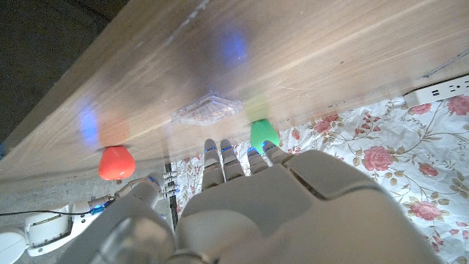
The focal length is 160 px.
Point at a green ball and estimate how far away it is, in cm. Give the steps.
Position in the image: (262, 131)
Endpoints: (251, 142), (273, 129)
Apparent span = sqrt((273 - 251)^2 + (142 - 129)^2) = 26 px
Physical span ≈ 6.1 cm
Depth = focal length * physical span / apparent span = 160 * 6.1 / 26 = 37.5 cm
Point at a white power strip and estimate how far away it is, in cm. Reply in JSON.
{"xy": [422, 92], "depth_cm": 50.2}
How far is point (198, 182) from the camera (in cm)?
100.4
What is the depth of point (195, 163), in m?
1.020
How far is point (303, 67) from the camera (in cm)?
17.2
